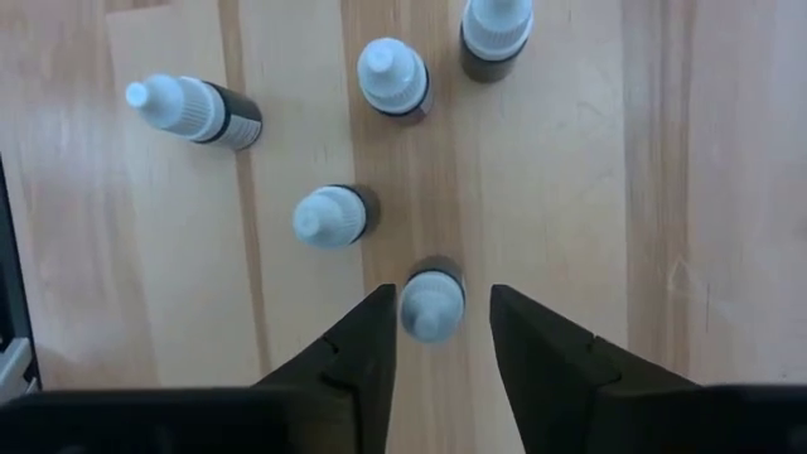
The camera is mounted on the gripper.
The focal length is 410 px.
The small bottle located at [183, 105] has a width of 1.7cm.
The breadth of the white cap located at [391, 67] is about 1.8cm.
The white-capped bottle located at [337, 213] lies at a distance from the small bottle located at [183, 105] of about 5.0cm.
